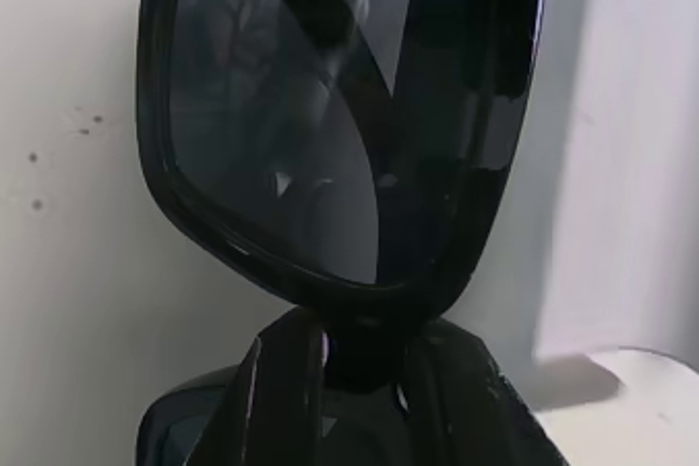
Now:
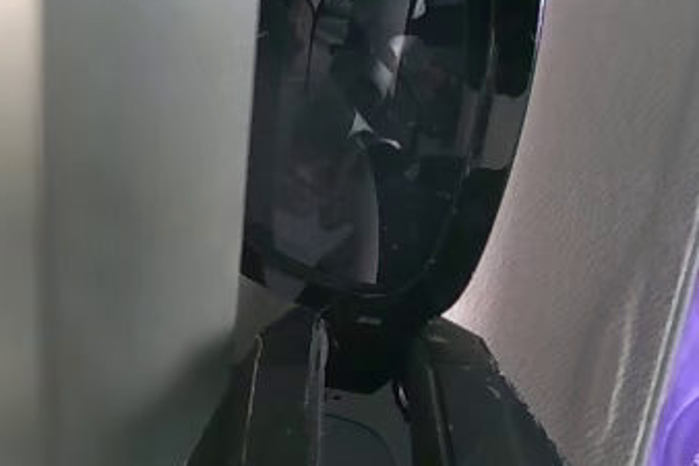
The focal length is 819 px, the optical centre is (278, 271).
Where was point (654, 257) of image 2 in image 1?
out of view
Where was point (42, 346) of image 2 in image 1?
hidden
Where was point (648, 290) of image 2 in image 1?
out of view
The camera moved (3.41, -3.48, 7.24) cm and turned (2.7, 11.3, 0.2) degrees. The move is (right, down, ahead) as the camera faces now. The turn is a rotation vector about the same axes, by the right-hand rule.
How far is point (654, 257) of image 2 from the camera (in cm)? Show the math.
Same point in image 1: out of view, so can't triangulate
Depth by eye ~ 12.5 cm
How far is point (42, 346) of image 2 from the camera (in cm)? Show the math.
Same point in image 1: hidden, so can't triangulate
Depth by eye ~ 13.0 cm
